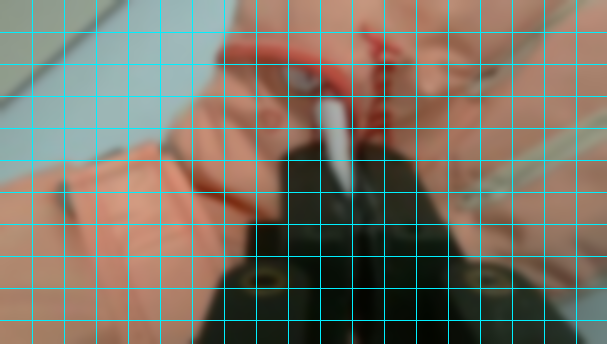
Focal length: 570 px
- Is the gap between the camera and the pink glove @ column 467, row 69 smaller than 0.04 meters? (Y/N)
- N.
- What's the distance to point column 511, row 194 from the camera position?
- 0.106 meters.
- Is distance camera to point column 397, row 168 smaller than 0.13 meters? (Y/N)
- Y.
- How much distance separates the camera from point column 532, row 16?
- 0.101 meters.
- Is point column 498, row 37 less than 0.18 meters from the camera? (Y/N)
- Y.
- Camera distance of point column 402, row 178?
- 0.093 meters.
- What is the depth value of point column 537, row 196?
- 0.102 meters.
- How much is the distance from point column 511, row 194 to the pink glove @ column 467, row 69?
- 0.025 meters.
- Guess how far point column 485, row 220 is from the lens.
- 0.110 meters.
